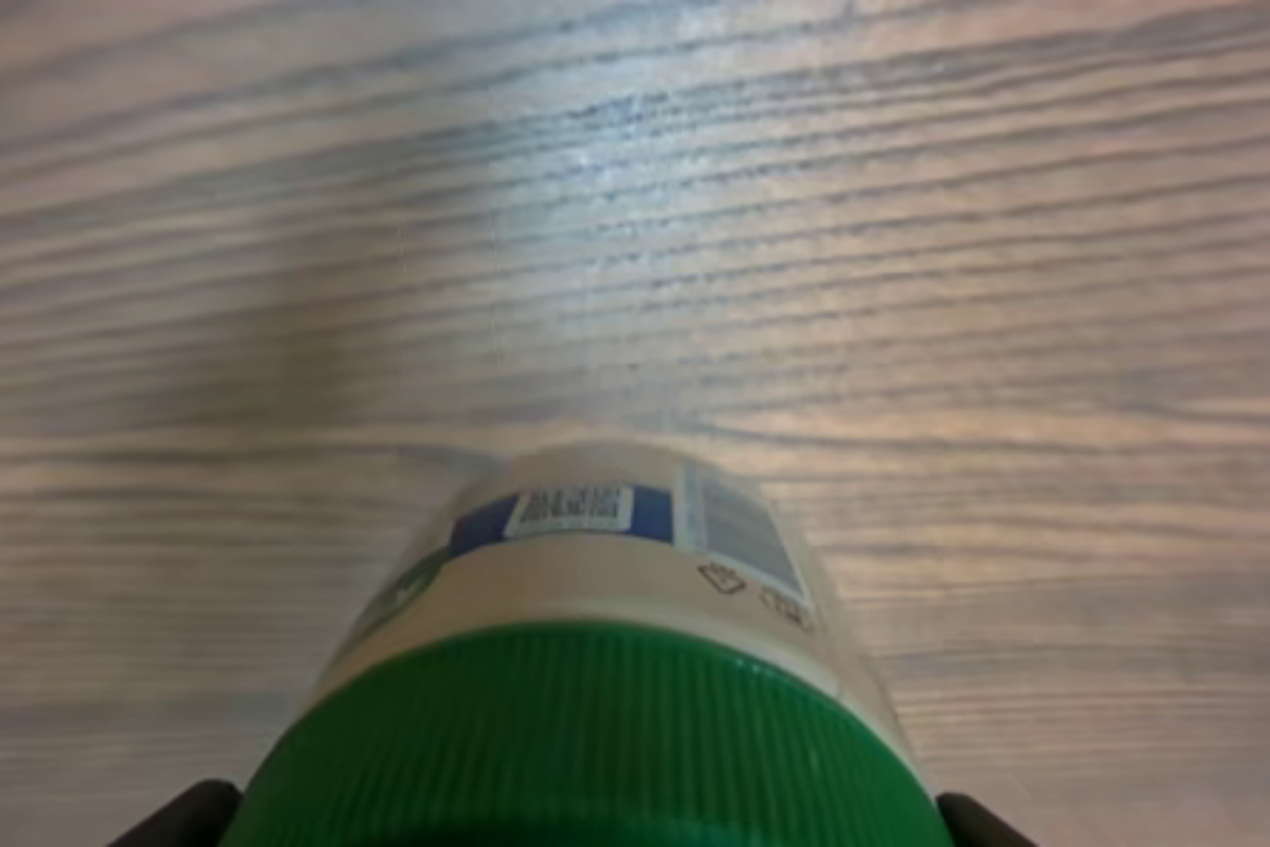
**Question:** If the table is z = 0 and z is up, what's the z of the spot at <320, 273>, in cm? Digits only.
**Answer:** 0

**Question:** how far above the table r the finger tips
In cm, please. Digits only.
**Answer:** 16

